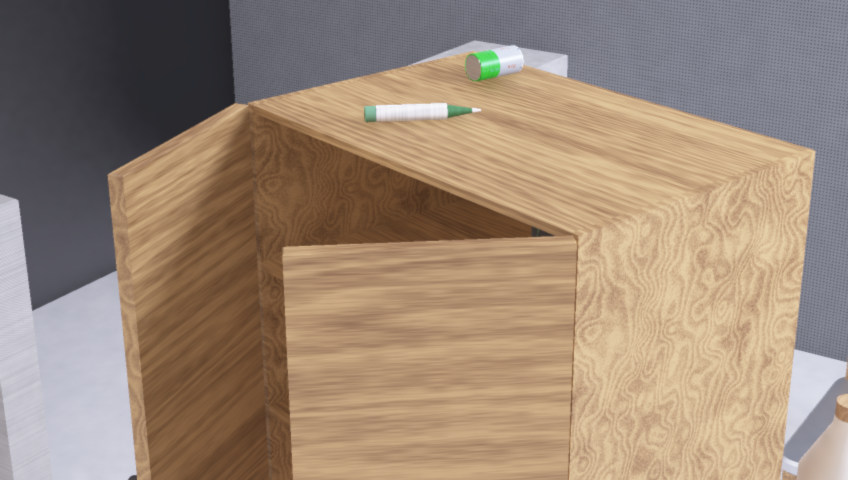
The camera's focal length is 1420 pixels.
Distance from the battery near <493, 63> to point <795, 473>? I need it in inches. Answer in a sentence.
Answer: They're about 66.7 inches apart.
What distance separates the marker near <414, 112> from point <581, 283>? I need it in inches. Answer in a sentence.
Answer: It comes to 11.0 inches.
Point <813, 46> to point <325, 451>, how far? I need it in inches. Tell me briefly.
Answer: Somewhere around 123.8 inches.
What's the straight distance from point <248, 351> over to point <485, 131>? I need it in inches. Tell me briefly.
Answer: About 12.6 inches apart.
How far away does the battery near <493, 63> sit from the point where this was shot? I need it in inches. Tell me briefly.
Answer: Looks like 51.3 inches.
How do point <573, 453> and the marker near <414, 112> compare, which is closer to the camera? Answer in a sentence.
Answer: Pretty sure it's point <573, 453>.
